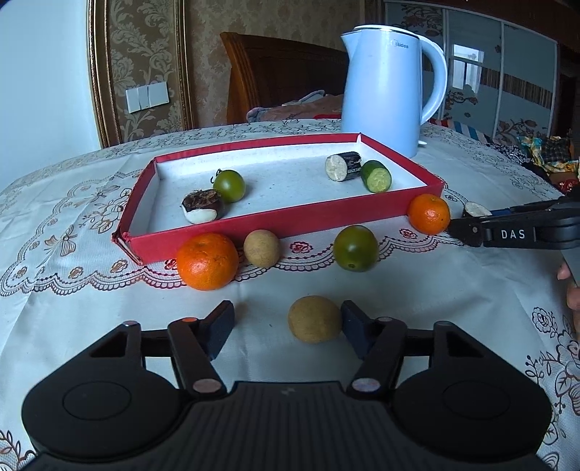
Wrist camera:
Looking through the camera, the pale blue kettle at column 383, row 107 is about 15 inches away.
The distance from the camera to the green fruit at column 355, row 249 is 7 inches.
